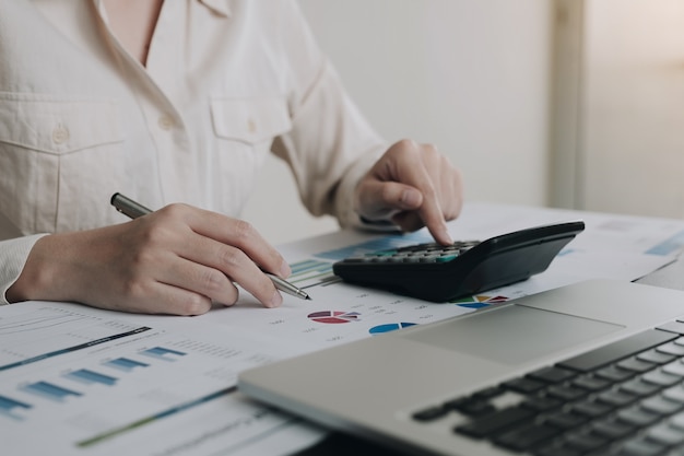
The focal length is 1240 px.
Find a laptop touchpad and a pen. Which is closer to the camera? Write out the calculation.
Laptop touchpad: at (514, 332), depth ≈ 60.2 cm
Pen: at (142, 210), depth ≈ 77.1 cm
Comparison: 60.2 < 77.1
Answer: laptop touchpad
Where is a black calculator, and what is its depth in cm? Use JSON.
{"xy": [459, 262], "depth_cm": 70.2}
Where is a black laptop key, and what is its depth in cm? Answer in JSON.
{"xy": [617, 350], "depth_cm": 56.9}
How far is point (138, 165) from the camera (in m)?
0.961
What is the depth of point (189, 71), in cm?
99.3
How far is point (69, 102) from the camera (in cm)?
91.4
